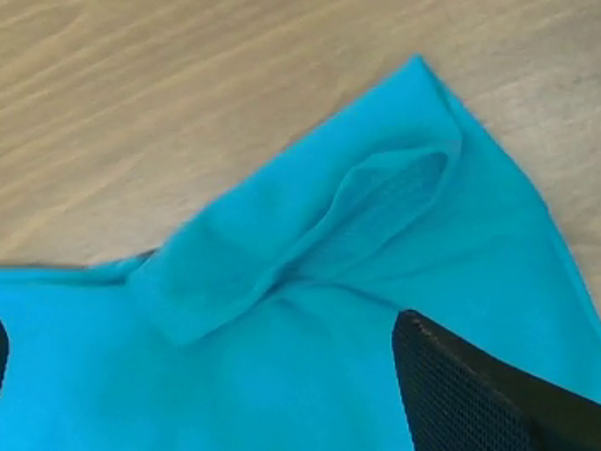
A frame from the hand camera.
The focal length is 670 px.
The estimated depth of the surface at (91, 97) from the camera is 29 cm.
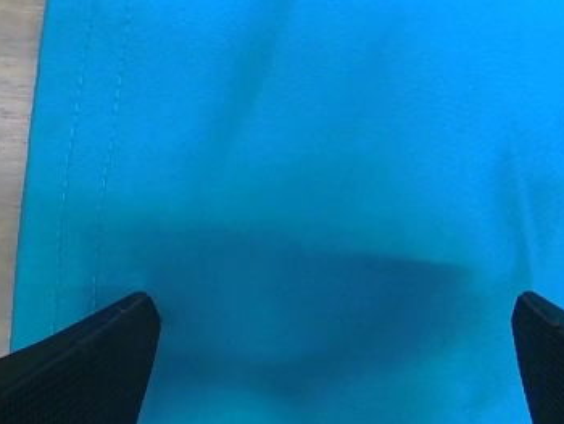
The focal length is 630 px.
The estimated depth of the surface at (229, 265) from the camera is 16 cm.
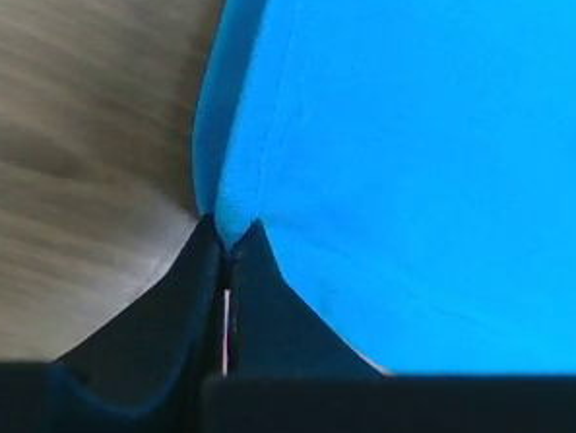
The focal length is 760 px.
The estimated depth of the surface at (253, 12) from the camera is 16 cm.
